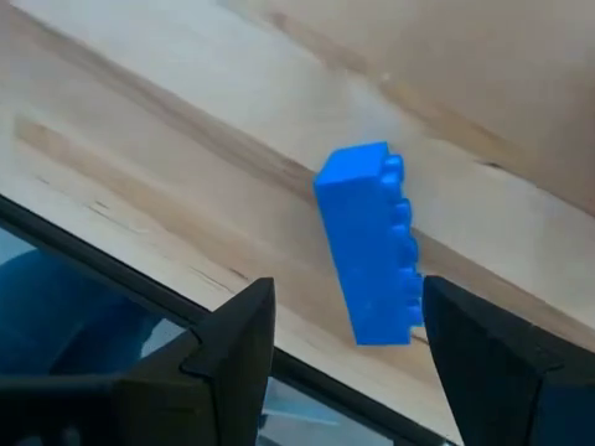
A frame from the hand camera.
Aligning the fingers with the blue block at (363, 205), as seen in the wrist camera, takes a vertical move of 2.0 centimetres up.
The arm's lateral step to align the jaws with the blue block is 0.4 centimetres to the right.
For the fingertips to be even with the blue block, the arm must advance 1.6 centimetres.
